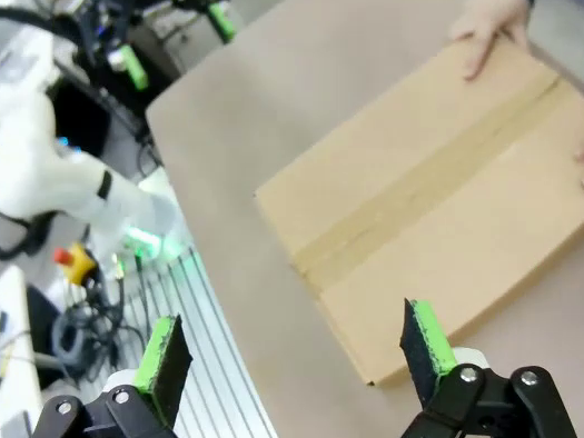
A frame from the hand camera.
1. If you measured from the camera, would pixel (66, 410) or pixel (378, 262) be closer? Answer in a sentence.
Pixel (66, 410) is closer.
2. Does pixel (70, 165) or the box seen at (445, 195) sit farther from the camera? Answer in a sentence.
Pixel (70, 165), it's more distant.
3. Depth check: which is nearer the camera, pixel (63, 260) or pixel (322, 235)? Answer in a sentence.
Pixel (322, 235) is closer to the camera.
